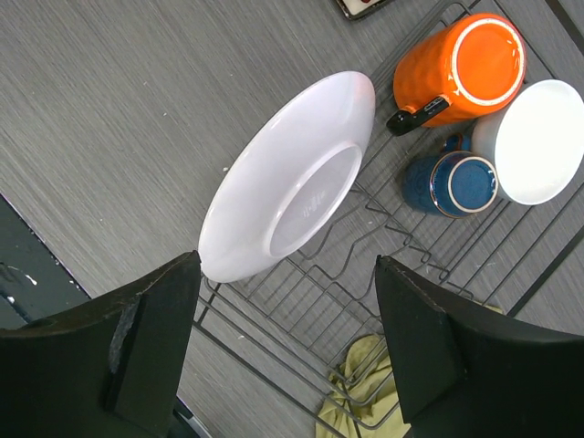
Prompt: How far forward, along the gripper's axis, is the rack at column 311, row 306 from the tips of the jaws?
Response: approx. 0.101 meters

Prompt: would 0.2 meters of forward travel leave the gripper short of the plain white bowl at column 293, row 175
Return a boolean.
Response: false

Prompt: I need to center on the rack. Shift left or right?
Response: right

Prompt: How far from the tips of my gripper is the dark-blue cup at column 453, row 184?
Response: approx. 0.222 meters

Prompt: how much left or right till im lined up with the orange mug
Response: right: 0.143 meters

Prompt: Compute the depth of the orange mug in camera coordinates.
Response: approx. 0.294 meters

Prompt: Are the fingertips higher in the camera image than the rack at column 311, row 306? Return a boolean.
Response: true

